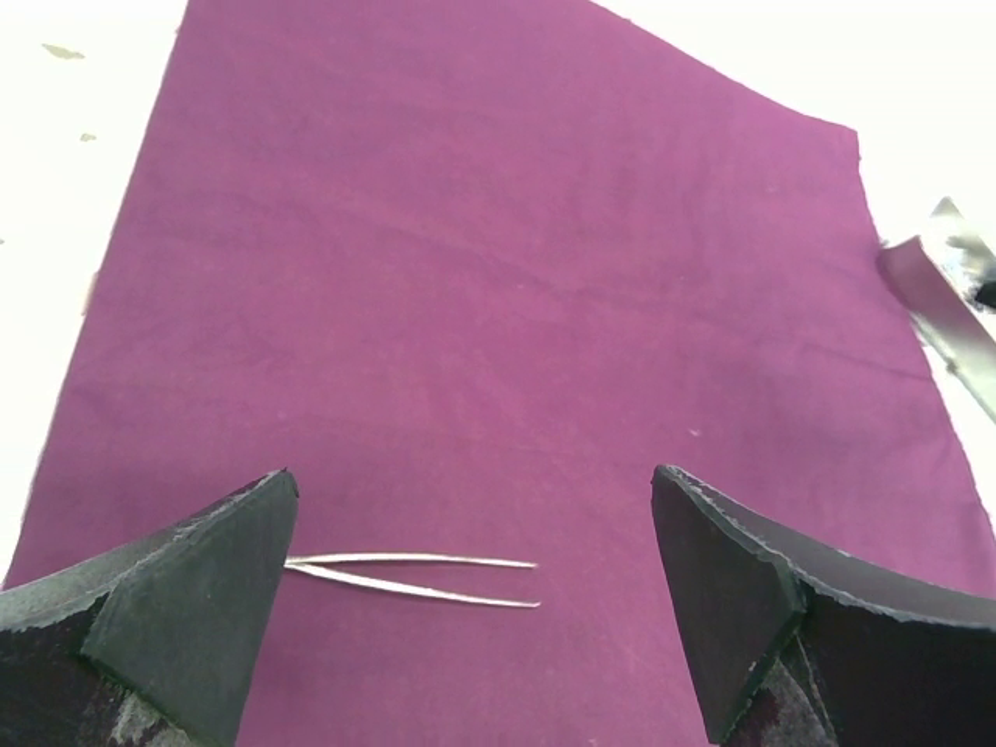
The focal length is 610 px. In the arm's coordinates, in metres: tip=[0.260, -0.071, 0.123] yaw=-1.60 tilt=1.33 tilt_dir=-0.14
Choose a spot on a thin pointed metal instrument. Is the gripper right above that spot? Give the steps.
Thin pointed metal instrument: pixel (305, 564)
Spot straight below the gripper: (358, 556)
Error right in the picture ≈ -0.020 m
Error up in the picture ≈ -0.005 m
Picture right, in the arm's axes = (cos(yaw), sin(yaw)) = (cos(-1.60), sin(-1.60)) = (-0.029, -1.000)
Picture up, in the arm's axes = (-sin(yaw), cos(yaw)) = (1.000, -0.029)
Move = error right × picture right + error up × picture up = -0.020 × (-0.029, -1.000) + (-0.005) × (1.000, -0.029) = (-0.004, 0.020) m
Target = tip + move = (0.260, -0.071) + (-0.004, 0.020) = (0.256, -0.051) m
Distance to move = √((-0.004)² + 0.020²) = 0.02040 m
Lined up (within 0.02 m)? 0.02040 ≥ 0.02, so no
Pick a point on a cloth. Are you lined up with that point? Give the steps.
Cloth: pixel (464, 263)
Spot straight below the gripper: (358, 556)
Error right in the picture ≈ 0.040 m
Error up in the picture ≈ 0.158 m
Picture right, in the arm's axes = (cos(yaw), sin(yaw)) = (cos(-1.60), sin(-1.60)) = (-0.029, -1.000)
Picture up, in the arm's axes = (-sin(yaw), cos(yaw)) = (1.000, -0.029)
Move = error right × picture right + error up × picture up = 0.040 × (-0.029, -1.000) + 0.158 × (1.000, -0.029) = (0.157, -0.045) m
Target = tip + move = (0.260, -0.071) + (0.157, -0.045) = (0.417, -0.116) m
Distance to move = √(0.157² + (-0.045)²) = 0.163 m
Lined up (within 0.02 m)? 0.163 ≥ 0.02, so no
